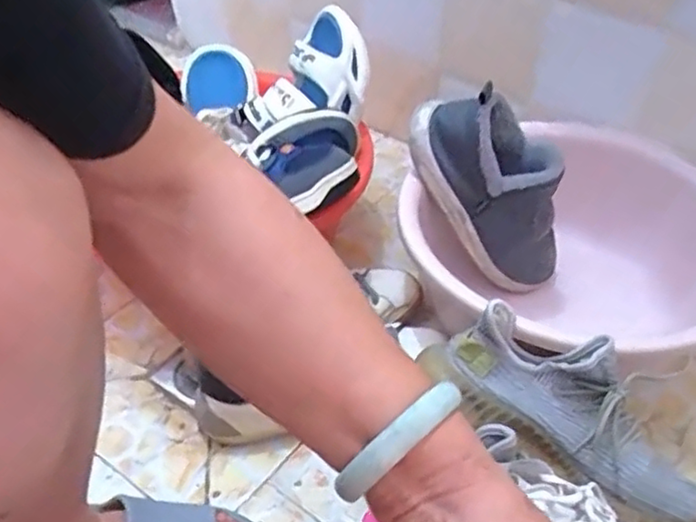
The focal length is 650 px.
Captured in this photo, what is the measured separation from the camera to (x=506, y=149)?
73.4 centimetres

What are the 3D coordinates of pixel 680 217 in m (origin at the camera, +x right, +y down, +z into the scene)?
(0.402, -0.052, 0.757)

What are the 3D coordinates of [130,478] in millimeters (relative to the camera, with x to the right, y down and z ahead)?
(-210, 214, 637)

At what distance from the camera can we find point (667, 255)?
784 mm

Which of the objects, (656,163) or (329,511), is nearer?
(329,511)

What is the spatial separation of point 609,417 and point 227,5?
2.863ft

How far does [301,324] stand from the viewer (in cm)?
30.0

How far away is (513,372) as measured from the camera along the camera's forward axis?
57.8 cm

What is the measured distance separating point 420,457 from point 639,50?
76.6 cm

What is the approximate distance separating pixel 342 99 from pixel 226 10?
424mm

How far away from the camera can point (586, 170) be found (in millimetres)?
827

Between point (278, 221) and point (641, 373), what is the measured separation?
388 mm

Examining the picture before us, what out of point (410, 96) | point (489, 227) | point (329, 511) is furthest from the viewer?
point (410, 96)

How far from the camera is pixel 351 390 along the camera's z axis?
0.291 meters

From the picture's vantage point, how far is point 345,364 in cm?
29.4

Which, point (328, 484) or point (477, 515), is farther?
point (328, 484)

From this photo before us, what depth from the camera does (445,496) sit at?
0.900 ft

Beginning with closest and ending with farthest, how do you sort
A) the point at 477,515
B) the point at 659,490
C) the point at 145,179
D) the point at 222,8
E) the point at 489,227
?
the point at 477,515 < the point at 145,179 < the point at 659,490 < the point at 489,227 < the point at 222,8

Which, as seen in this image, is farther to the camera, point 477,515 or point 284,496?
point 284,496

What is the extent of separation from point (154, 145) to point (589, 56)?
817mm

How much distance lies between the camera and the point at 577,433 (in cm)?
53.9

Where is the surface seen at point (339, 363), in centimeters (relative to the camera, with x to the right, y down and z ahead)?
(-0.3, 4.7, 29.4)

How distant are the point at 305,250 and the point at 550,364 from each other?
34.1cm
